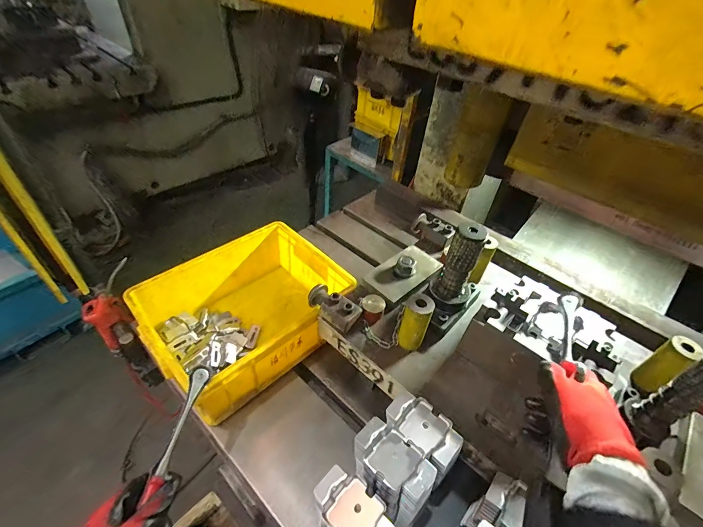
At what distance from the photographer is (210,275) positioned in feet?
2.333

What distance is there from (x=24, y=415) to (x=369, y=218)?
5.691ft

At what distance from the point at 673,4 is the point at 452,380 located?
0.494 m

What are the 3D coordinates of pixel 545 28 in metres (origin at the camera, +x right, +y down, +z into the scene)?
(0.068, -0.082, 0.121)

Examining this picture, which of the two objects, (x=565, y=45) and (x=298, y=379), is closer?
(x=565, y=45)

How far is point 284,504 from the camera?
510mm

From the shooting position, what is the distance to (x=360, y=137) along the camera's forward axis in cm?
150.6

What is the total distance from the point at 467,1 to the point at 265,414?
61.9 centimetres

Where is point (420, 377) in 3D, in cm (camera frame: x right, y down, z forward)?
(10.4, 17.3, 52.4)

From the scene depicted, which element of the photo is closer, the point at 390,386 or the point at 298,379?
the point at 390,386

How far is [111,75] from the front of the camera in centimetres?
178.5

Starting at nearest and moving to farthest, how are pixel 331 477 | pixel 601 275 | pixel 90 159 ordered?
pixel 331 477 → pixel 601 275 → pixel 90 159

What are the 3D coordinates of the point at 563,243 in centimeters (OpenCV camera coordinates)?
(68.7, -6.4, 112.3)

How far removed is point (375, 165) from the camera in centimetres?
150.2

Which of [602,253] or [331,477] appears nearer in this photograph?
[331,477]

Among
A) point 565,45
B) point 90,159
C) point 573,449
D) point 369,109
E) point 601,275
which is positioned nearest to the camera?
point 565,45

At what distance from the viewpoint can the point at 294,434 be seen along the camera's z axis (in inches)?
22.70

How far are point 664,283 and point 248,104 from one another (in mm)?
2363

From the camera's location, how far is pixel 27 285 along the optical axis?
1491 millimetres

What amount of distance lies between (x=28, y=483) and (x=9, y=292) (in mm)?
803

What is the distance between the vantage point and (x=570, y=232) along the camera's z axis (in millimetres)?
1146

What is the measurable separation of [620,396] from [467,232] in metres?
0.332

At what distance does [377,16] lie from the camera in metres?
0.165
